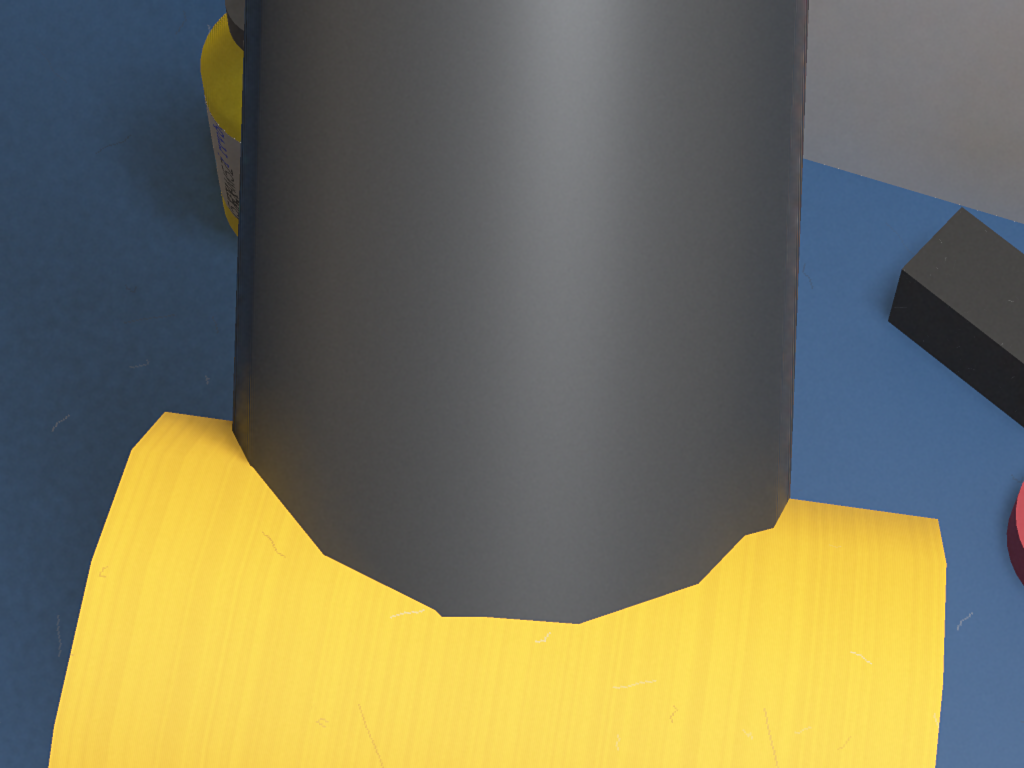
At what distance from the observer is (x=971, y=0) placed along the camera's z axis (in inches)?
36.22

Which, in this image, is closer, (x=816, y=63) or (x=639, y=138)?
(x=639, y=138)

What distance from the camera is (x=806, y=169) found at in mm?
1034

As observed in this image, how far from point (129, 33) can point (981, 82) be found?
11.76 inches

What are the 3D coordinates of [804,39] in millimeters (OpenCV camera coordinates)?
(40, -47, 415)

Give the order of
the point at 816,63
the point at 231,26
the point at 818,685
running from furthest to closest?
1. the point at 816,63
2. the point at 231,26
3. the point at 818,685

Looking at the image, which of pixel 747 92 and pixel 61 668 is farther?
pixel 61 668

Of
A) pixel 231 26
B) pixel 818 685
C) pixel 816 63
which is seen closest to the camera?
pixel 818 685

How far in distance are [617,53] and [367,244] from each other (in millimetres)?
40

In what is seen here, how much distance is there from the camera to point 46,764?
0.943 meters

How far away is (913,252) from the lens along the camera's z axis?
40.17 inches

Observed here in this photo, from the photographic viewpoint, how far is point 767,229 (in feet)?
1.312

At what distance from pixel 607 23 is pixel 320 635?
85mm

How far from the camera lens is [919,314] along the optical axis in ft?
3.245

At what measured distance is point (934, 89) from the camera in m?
0.970

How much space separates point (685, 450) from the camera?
390 millimetres

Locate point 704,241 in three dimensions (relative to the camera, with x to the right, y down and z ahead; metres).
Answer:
(0.025, -0.018, 0.389)

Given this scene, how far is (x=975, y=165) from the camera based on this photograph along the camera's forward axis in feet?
3.289

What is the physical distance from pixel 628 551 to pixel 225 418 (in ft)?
2.021

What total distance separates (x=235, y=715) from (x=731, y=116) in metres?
0.099

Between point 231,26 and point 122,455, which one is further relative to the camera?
point 122,455

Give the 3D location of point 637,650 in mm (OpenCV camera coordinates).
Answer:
(16, 34, 382)

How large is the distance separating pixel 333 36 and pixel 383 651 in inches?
3.10
